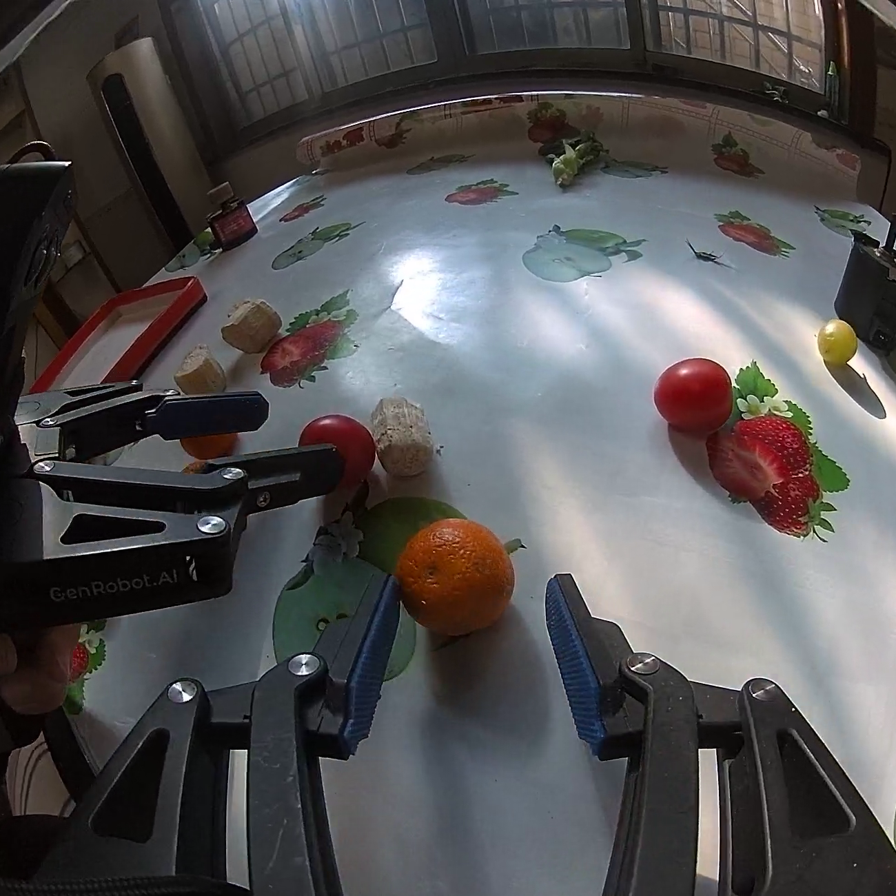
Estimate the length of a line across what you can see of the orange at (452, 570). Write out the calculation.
True span ≈ 3.4 cm
Edges: (435, 522), (474, 630)
Span in pixels = √((474 - 435)² + (630 - 522)²) = 115 px
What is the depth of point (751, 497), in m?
0.143
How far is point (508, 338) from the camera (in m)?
0.219
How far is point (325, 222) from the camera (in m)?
0.403
